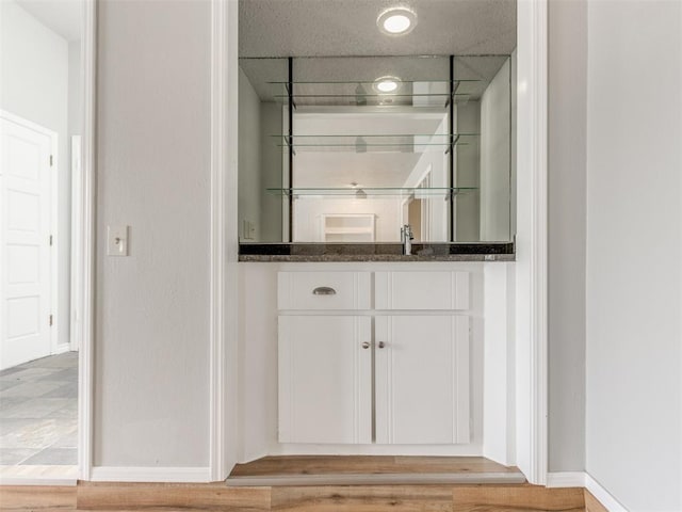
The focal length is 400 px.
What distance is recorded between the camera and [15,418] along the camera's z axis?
2.06 metres

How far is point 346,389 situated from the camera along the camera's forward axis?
5.54 feet

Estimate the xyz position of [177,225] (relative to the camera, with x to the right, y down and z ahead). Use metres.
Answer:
(-0.63, -0.12, 1.53)

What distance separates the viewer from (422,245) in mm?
1845

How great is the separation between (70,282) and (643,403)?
428 centimetres

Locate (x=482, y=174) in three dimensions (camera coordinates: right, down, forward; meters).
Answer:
(0.76, -0.44, 2.15)

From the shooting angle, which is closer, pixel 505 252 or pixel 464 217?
pixel 505 252

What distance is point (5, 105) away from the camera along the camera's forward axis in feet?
10.1

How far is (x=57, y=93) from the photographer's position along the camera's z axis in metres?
3.58

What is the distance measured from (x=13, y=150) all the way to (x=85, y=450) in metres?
2.80

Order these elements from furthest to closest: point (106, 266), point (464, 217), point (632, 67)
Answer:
point (464, 217), point (106, 266), point (632, 67)

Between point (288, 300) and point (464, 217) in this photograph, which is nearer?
point (288, 300)

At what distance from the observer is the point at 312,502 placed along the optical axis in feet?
4.95

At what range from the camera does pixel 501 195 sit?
204 cm

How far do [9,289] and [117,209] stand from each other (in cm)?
246

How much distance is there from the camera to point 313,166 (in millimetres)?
2197

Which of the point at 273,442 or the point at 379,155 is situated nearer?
the point at 273,442

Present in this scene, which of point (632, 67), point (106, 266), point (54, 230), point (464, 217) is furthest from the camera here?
point (54, 230)

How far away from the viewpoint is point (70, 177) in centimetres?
374

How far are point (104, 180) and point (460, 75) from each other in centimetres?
186

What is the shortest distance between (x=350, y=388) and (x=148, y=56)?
5.08 ft

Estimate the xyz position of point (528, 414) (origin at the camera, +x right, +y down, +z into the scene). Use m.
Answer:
(0.71, 0.60, 1.52)

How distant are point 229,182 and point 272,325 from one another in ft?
2.02
